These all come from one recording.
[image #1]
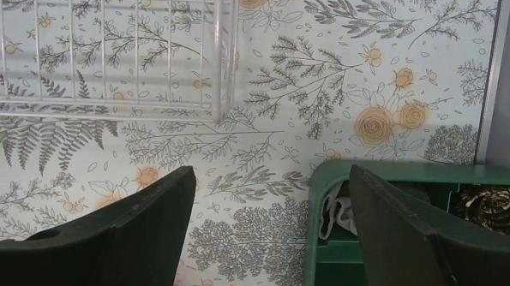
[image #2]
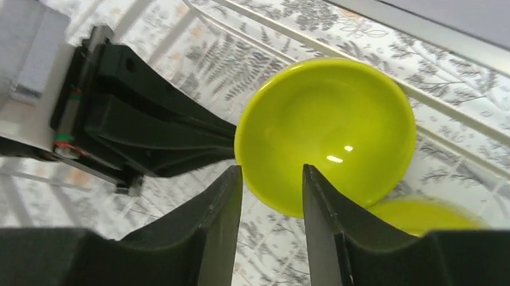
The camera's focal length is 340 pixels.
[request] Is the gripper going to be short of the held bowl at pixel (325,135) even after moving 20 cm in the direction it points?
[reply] No.
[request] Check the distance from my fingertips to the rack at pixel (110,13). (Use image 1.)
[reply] Around 25.6 cm.
